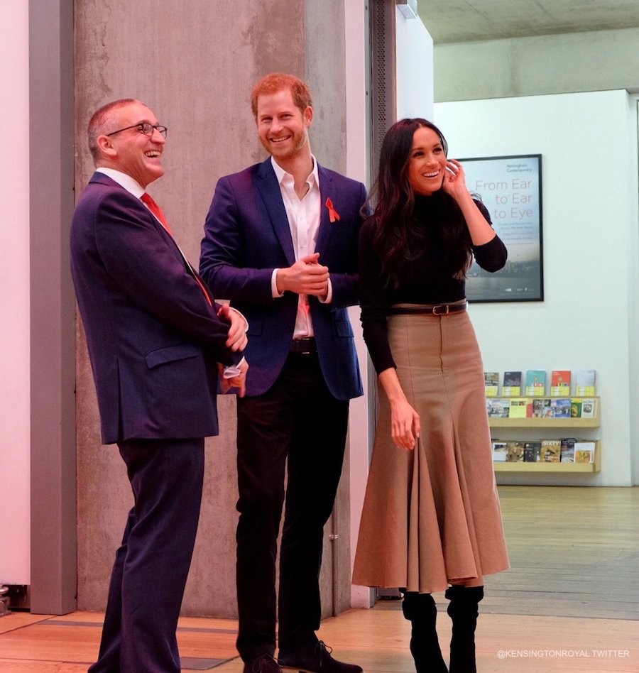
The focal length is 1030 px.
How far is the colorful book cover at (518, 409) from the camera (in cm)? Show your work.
Endpoints: (509, 408), (530, 408)
True size ≈ 17.6 cm
Size in the image = 530 − 509 = 21 px
Distance = focal length × true size / size in the image = 1030 × 17.6 / 21 = 863.2 cm
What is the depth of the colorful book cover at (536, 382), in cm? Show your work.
Endpoints: (535, 370), (535, 397)
True size ≈ 22.6 cm
Size in the image = 397 − 370 = 27 px
Distance = focal length × true size / size in the image = 1030 × 22.6 / 27 = 862.1 cm
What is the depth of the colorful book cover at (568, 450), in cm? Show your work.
Endpoints: (568, 438), (568, 463)
True size ≈ 19.9 cm
Size in the image = 463 − 438 = 25 px
Distance = focal length × true size / size in the image = 1030 × 19.9 / 25 = 819.9 cm
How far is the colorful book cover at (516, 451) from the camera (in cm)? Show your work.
Endpoints: (516, 441), (516, 462)
True size ≈ 16.8 cm
Size in the image = 462 − 441 = 21 px
Distance = focal length × true size / size in the image = 1030 × 16.8 / 21 = 824.0 cm
